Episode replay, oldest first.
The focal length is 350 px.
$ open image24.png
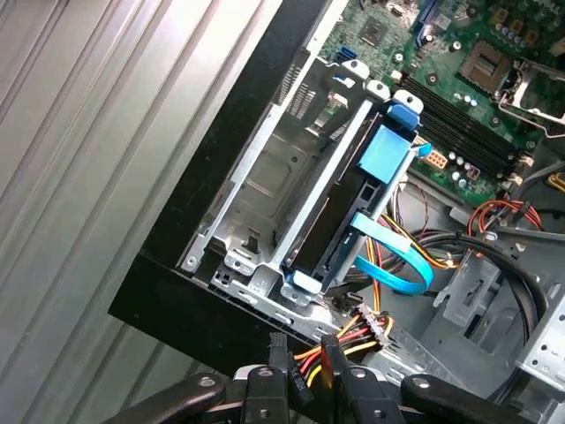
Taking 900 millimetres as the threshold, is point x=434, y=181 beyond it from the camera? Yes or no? No
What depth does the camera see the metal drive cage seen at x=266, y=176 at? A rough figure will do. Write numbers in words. Three hundred forty-six millimetres
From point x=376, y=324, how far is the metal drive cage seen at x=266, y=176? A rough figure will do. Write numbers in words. Two hundred two millimetres
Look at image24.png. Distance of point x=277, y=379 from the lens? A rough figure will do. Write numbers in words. One hundred five millimetres
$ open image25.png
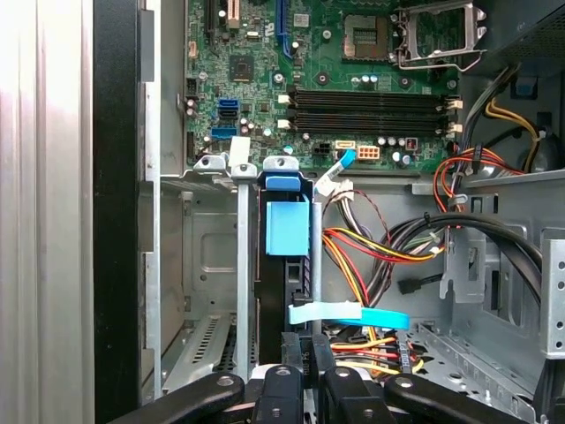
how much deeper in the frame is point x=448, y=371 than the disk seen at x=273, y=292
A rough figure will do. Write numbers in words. Seventy-one millimetres
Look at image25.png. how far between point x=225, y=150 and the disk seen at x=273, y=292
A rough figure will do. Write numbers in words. One hundred seventy millimetres
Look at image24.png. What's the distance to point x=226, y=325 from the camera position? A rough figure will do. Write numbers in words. One hundred seventy-six millimetres
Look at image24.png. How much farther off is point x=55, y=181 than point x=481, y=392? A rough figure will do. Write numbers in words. Eighty-one millimetres
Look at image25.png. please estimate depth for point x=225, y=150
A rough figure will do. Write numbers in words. Three hundred nine millimetres
